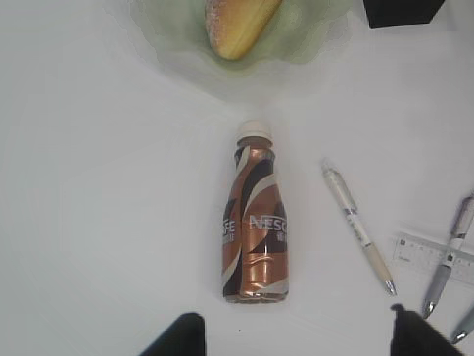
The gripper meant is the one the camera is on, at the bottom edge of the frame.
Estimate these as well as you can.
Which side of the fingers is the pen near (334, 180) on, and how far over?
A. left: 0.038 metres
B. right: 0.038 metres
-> B. right: 0.038 metres
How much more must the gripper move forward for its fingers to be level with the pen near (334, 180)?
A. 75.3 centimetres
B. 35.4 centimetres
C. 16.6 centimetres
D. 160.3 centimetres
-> B. 35.4 centimetres
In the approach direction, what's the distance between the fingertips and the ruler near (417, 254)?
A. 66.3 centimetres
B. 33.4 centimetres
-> B. 33.4 centimetres
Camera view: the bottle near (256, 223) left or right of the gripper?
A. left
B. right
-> A. left
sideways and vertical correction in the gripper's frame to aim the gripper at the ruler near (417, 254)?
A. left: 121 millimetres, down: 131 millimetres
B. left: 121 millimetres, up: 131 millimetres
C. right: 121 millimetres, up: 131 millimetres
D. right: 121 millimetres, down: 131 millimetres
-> D. right: 121 millimetres, down: 131 millimetres
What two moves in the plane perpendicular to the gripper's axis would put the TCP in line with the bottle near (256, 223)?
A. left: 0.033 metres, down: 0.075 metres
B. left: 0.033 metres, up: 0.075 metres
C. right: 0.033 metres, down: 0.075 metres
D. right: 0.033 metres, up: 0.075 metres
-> A. left: 0.033 metres, down: 0.075 metres
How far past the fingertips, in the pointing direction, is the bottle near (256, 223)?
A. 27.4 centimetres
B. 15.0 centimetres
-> A. 27.4 centimetres
